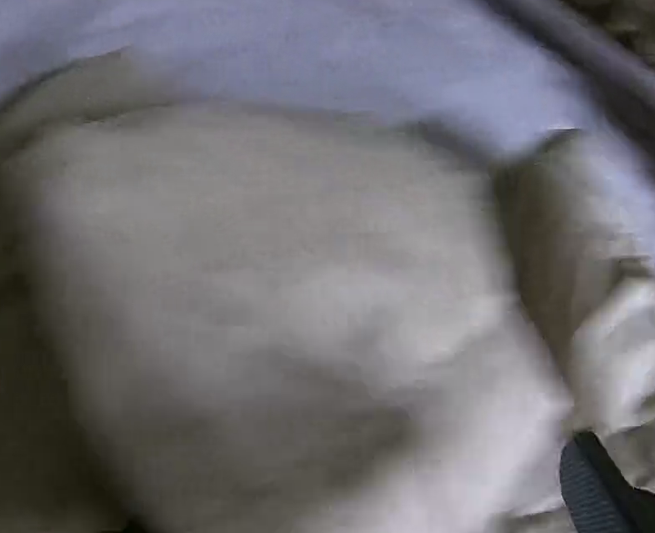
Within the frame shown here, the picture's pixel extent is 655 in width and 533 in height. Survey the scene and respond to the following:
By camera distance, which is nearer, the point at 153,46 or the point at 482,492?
the point at 482,492

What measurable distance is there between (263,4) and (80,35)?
0.417ft

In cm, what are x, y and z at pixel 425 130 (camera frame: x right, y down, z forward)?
(5.9, -8.5, 30.5)

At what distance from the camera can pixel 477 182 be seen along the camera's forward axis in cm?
24.8

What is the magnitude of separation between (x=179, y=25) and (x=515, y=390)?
26.4 cm

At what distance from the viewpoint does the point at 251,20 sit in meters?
0.29

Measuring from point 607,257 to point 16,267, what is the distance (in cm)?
24.7

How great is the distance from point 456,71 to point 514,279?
214 millimetres

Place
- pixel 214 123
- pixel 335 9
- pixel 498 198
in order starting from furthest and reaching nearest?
pixel 335 9
pixel 498 198
pixel 214 123

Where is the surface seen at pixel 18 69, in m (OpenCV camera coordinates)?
(-0.160, -0.100, 0.211)

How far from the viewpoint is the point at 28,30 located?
22.3cm

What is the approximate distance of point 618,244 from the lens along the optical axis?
0.744 ft

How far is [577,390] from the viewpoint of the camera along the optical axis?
0.20 metres

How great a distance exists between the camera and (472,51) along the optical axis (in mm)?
395

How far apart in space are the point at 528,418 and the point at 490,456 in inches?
1.18

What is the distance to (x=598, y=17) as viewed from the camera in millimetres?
393

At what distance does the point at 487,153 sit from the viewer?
12.70 inches

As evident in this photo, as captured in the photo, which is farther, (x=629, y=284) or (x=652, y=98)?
(x=652, y=98)

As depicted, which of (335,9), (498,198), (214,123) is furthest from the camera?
(335,9)

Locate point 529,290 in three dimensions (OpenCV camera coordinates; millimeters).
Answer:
(90, 10, 214)

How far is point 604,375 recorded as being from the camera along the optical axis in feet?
0.66

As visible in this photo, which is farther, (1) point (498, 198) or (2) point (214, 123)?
(1) point (498, 198)

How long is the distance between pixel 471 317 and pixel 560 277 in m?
0.05
